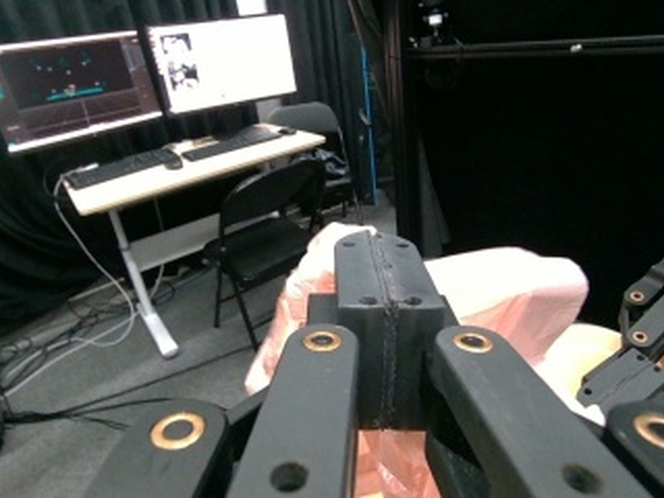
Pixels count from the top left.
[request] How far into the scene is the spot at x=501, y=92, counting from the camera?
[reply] Approximately 147.2 centimeters.
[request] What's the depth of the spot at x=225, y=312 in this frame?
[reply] Approximately 217.9 centimeters.
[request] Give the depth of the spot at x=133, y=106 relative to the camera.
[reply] Approximately 193.8 centimeters.
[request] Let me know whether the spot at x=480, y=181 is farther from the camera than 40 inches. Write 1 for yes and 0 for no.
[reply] 1
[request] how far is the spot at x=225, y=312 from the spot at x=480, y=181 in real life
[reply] Approximately 130.5 centimeters.
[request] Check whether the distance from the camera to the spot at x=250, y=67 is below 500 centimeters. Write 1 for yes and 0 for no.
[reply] 1
